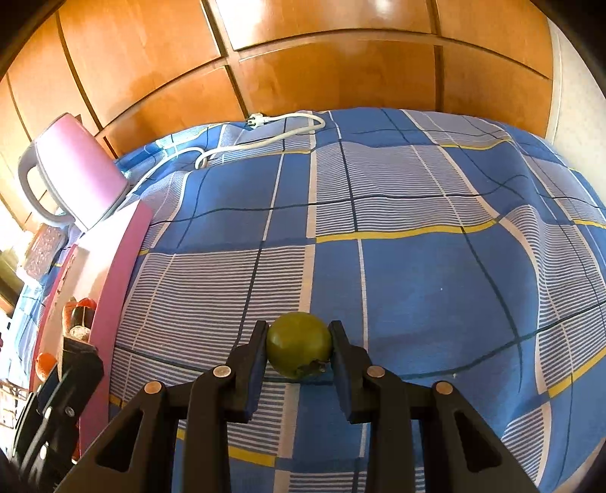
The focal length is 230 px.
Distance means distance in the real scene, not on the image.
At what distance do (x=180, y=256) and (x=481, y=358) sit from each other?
254mm

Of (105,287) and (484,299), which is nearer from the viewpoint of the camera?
(484,299)

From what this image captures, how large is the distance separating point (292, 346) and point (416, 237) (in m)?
0.128

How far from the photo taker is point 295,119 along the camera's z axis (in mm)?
330

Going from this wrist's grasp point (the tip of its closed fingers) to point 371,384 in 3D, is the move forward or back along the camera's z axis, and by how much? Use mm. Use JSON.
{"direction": "back", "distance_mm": 57}

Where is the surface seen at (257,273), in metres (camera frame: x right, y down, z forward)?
(-0.031, 0.007, 0.175)

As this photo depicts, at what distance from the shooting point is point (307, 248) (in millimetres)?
181

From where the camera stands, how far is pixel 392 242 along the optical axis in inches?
6.58

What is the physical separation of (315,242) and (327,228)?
0.018 m

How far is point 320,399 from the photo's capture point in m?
0.107

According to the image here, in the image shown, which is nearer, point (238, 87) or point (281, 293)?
point (281, 293)

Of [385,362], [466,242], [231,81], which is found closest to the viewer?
[385,362]

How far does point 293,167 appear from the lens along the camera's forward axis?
25.9 centimetres

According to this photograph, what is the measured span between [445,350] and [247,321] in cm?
12.6

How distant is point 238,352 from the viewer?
93mm

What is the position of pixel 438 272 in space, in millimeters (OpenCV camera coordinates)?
(97, 6, 141)

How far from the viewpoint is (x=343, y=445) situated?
0.089 m

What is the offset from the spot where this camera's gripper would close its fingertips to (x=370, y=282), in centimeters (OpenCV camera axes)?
(4.8, -2.5, 2.1)

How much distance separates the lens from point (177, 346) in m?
0.146

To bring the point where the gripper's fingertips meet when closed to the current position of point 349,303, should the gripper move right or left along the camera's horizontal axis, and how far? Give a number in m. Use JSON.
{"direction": "right", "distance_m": 0.031}

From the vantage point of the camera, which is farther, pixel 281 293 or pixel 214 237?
pixel 214 237

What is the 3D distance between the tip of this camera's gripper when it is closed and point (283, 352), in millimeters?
30

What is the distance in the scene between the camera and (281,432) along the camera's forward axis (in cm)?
10.0

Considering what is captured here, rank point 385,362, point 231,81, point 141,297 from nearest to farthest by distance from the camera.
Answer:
point 385,362 < point 141,297 < point 231,81

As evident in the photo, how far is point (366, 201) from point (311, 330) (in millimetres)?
142

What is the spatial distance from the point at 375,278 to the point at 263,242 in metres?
0.096

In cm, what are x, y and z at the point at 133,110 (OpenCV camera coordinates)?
(-37.4, -35.0, 34.3)
